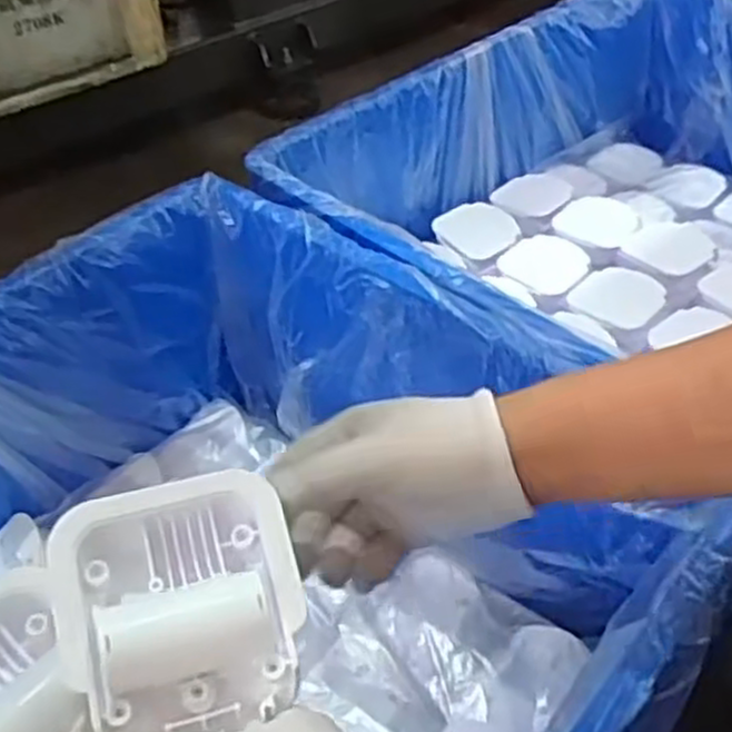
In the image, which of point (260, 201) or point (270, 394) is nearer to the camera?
point (260, 201)

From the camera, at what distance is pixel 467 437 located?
0.385 meters

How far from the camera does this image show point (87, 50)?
123.4 centimetres

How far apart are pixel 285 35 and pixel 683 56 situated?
70.1cm

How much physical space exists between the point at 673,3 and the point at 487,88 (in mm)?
307

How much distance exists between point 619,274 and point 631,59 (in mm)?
405

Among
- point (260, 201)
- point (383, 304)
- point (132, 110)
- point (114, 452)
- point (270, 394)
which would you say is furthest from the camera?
point (132, 110)

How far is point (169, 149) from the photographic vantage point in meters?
1.455

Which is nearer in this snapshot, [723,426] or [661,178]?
[723,426]

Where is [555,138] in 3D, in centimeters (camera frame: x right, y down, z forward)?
(25.6, -30.7, 113.9)

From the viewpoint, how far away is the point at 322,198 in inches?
28.50

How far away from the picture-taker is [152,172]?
1.450 meters

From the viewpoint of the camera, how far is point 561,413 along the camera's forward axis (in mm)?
387

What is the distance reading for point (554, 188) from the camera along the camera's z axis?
3.478 ft

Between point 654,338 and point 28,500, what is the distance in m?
0.615

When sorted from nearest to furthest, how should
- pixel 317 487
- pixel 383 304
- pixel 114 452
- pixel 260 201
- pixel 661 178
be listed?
pixel 317 487 < pixel 383 304 < pixel 260 201 < pixel 114 452 < pixel 661 178

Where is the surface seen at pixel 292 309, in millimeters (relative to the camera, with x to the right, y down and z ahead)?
(-63, -49, 726)

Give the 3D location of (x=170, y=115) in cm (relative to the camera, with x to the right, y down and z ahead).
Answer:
(-33.1, -42.6, 140.9)

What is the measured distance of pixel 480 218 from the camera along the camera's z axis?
1011 millimetres

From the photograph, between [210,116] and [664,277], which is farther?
[210,116]

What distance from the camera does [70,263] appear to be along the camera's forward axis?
677 millimetres

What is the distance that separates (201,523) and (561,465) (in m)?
0.160

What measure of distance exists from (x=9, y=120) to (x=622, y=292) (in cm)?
85.6
